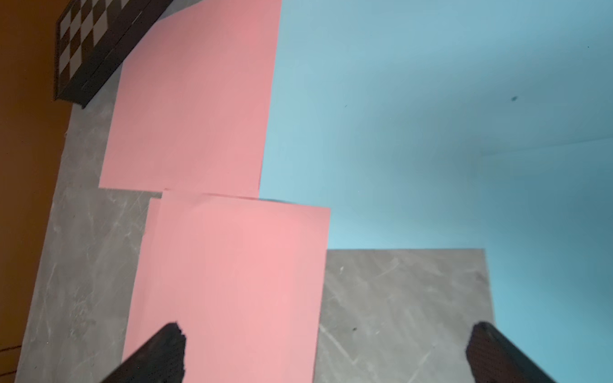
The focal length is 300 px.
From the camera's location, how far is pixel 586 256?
136mm

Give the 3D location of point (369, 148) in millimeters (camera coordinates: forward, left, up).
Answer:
(207, -44, 28)

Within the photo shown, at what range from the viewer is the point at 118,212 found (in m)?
0.395

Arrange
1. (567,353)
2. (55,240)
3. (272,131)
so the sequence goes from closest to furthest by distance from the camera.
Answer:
(567,353) → (272,131) → (55,240)

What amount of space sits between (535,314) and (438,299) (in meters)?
0.045

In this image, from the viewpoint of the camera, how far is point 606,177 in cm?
13.3

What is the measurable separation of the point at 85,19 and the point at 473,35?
52.8 centimetres

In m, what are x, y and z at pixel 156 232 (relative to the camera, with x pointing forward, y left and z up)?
(0.339, 0.157, -0.038)

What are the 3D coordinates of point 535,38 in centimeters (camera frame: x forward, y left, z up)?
(15.4, -12.7, 7.9)

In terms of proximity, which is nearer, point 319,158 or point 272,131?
point 319,158

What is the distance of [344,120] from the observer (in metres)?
0.221

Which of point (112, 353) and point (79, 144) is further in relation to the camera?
point (79, 144)

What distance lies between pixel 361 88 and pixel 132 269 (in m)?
0.309

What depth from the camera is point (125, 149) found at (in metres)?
0.406

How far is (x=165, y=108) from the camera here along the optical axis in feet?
1.199

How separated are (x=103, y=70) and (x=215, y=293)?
0.371 meters

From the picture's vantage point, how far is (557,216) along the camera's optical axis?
0.469ft

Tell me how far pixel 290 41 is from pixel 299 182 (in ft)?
0.392

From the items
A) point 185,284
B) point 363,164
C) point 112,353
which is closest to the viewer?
point 363,164

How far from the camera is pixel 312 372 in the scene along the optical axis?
0.699ft

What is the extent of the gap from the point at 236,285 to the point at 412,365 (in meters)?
0.147

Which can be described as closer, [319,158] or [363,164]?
[363,164]

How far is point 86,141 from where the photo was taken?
482 mm
